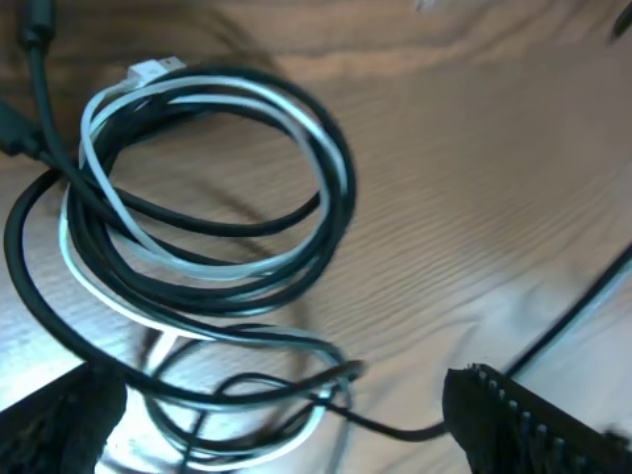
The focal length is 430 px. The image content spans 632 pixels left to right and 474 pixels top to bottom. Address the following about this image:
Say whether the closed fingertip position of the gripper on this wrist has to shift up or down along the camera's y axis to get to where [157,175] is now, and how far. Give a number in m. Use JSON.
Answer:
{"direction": "up", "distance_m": 0.061}

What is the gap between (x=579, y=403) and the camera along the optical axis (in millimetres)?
424

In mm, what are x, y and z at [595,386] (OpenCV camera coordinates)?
(276, 148, 439)

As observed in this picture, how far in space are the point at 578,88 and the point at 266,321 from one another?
1.078ft

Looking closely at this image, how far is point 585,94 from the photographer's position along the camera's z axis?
375 millimetres

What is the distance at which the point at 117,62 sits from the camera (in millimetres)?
175

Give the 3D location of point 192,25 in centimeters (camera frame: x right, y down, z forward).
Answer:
(-5.6, -9.6, 19.1)

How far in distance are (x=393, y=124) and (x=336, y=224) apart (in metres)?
0.123

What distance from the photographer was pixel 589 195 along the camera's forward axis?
39.4 cm

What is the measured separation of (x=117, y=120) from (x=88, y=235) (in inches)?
1.93

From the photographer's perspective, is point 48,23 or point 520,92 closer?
point 48,23

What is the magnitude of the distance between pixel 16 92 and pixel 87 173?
0.050 meters

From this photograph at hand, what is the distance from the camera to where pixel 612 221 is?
0.423 m

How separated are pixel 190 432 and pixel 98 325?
73 mm

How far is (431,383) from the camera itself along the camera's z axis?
30.4 centimetres

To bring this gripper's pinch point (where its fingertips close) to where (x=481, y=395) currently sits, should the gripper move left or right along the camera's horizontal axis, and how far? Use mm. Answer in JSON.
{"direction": "right", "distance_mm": 43}

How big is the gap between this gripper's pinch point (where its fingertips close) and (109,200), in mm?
91

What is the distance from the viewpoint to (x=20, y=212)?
15.9 centimetres

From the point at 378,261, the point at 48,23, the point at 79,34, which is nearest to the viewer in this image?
the point at 48,23

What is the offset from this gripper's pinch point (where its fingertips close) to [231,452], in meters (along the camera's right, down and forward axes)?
(-0.037, 0.080, 0.127)

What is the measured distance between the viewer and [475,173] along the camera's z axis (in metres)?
0.307

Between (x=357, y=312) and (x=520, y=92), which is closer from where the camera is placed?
(x=357, y=312)

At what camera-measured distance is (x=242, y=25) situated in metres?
0.204

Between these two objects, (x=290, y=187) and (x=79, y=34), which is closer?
(x=79, y=34)

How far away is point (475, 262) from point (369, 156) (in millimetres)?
124

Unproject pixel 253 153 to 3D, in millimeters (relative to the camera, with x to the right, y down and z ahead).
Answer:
(-32, -42, 213)

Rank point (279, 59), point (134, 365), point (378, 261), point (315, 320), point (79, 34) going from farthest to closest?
point (378, 261) → point (315, 320) → point (279, 59) → point (134, 365) → point (79, 34)
